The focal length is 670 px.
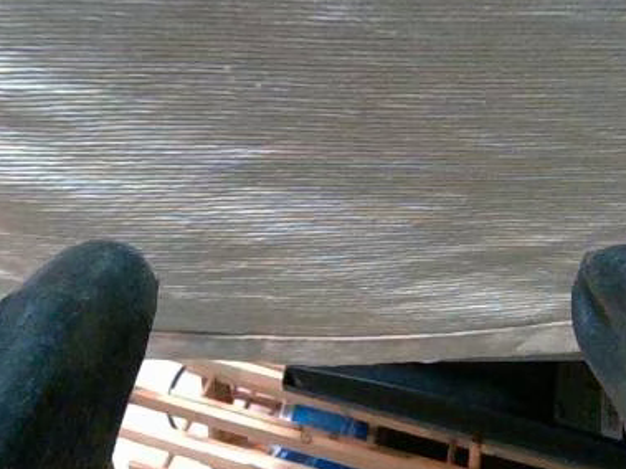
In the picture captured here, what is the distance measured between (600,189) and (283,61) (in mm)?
100

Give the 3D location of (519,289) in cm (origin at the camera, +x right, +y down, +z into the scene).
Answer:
(6.9, 1.8, 22.3)

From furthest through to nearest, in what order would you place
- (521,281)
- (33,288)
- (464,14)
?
(521,281) → (464,14) → (33,288)

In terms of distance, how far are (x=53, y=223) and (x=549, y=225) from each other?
0.153 metres

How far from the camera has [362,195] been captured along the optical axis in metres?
0.198

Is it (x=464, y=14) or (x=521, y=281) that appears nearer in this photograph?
(x=464, y=14)

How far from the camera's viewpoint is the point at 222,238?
0.208m

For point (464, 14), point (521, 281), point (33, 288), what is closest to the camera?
point (33, 288)

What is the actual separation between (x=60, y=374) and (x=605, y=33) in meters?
0.149

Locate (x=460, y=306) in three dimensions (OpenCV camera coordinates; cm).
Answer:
(5.0, 2.4, 22.9)

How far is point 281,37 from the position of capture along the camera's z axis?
16.6cm

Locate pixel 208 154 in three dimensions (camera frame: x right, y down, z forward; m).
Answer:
(-0.030, -0.023, 0.190)

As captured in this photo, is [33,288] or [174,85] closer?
[33,288]

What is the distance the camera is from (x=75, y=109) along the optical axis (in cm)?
18.3

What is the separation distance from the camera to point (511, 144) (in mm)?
184

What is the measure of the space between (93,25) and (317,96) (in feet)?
0.196

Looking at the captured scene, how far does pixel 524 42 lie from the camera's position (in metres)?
0.163

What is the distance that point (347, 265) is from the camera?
0.216 m

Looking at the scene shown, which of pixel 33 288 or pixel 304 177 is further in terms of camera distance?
pixel 304 177

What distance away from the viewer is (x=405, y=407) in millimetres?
473

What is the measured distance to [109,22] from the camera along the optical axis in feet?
0.545

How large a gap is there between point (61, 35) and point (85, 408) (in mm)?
126

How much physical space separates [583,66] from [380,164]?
59mm
